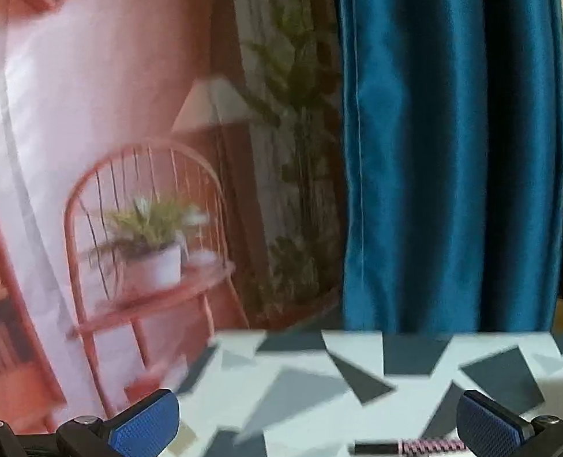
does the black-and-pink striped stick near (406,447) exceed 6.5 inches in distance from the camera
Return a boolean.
True
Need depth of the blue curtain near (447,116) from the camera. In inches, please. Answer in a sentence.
It's roughly 20.2 inches from the lens.
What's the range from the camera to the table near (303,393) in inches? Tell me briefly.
Maybe 20.9 inches.
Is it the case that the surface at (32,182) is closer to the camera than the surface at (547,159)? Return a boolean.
False
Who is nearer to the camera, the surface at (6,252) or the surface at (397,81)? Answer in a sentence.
The surface at (397,81) is nearer.
